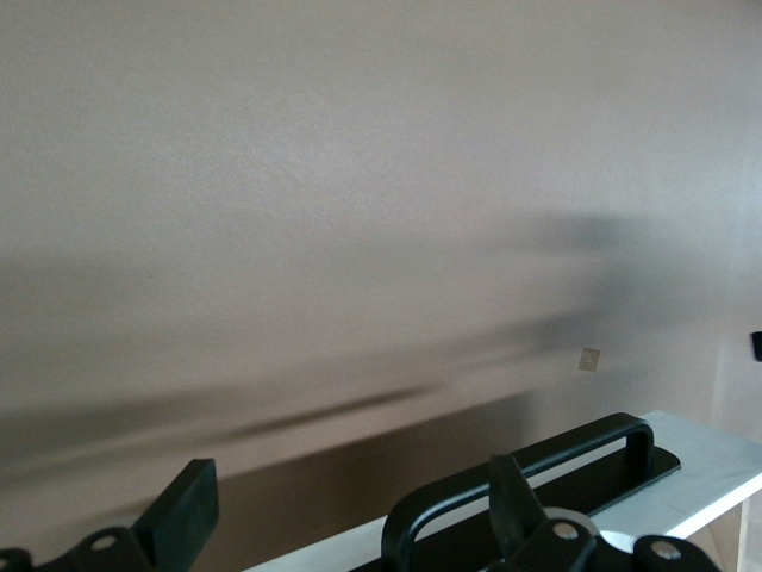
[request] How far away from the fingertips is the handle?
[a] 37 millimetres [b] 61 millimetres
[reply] b
